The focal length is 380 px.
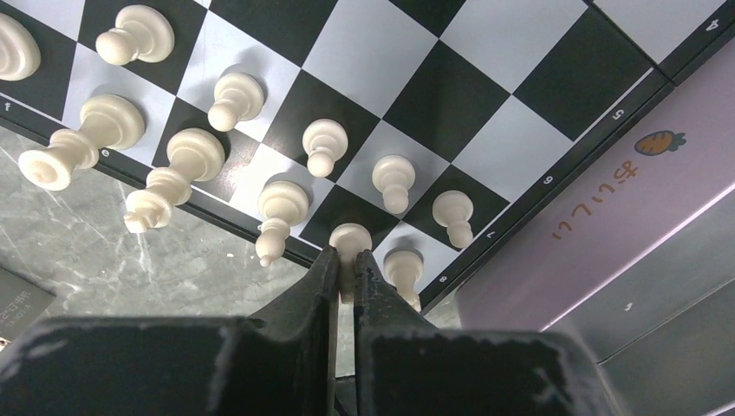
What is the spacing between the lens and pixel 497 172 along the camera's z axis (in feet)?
0.468

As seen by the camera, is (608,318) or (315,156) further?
(608,318)

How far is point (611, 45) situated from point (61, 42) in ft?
0.569

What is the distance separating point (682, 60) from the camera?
0.120m

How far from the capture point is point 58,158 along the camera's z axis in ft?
0.327

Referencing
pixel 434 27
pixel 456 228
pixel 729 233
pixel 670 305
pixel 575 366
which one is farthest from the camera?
pixel 670 305

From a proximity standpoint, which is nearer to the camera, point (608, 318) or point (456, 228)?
point (456, 228)

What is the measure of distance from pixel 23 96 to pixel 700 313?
0.314 metres

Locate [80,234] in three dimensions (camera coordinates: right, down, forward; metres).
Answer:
(-0.141, 0.012, 0.182)

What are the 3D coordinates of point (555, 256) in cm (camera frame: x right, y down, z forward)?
(7.7, 1.9, 15.2)

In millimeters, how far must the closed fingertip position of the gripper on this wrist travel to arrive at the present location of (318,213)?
22

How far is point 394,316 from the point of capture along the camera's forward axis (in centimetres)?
8.2

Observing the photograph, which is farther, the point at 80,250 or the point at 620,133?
the point at 80,250

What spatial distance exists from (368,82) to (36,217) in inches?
6.79

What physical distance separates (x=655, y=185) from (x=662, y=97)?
0.030m

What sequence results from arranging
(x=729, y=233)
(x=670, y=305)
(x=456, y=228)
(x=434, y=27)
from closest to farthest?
(x=434, y=27)
(x=456, y=228)
(x=729, y=233)
(x=670, y=305)

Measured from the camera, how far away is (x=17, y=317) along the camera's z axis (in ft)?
0.614

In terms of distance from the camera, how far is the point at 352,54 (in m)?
0.119

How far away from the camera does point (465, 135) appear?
0.440 feet

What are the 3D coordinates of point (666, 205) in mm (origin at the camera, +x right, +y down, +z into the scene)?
(97, -1, 119)

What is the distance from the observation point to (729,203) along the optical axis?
0.166 meters

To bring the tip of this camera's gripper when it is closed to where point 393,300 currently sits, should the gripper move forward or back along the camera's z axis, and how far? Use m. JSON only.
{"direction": "back", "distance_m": 0.057}

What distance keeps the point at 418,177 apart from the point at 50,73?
0.427 ft

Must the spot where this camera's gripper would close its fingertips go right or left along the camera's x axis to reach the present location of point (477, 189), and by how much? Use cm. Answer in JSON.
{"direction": "right", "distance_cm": 5.0}

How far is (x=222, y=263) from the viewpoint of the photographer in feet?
0.631

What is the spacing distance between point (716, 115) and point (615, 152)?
0.106ft

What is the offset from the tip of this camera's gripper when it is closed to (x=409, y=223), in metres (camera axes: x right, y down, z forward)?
(0.024, -0.012, 0.007)
